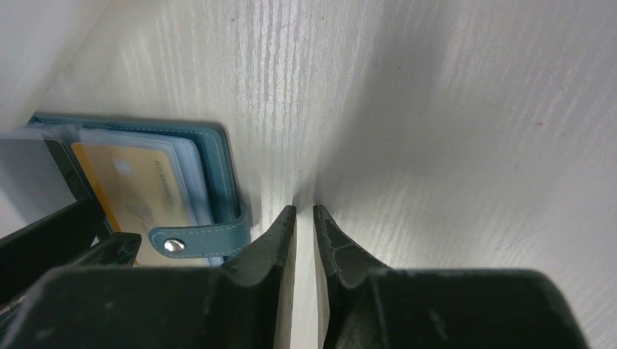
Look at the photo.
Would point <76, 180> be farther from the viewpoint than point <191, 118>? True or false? true
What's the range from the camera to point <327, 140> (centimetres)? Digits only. 12.9
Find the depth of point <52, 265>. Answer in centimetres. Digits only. 15.6
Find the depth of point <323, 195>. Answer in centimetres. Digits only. 14.5
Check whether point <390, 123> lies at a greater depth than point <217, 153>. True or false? false
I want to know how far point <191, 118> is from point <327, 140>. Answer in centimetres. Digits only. 6.1
